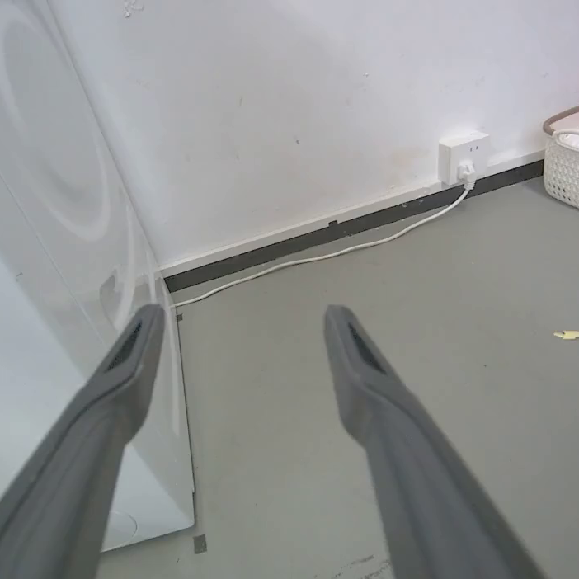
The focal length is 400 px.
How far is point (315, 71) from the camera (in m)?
0.733
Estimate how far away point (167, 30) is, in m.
0.663
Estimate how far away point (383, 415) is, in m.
0.078
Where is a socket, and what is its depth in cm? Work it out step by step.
Location: (467, 147)
Edges: (439, 163), (491, 151)
Span in the image = √((491 − 439)² + (163 − 151)²) = 53 px
True span ≈ 11.1 cm
Depth = focal length × true span / span in the image = 400 × 11.1 / 53 = 83.8 cm
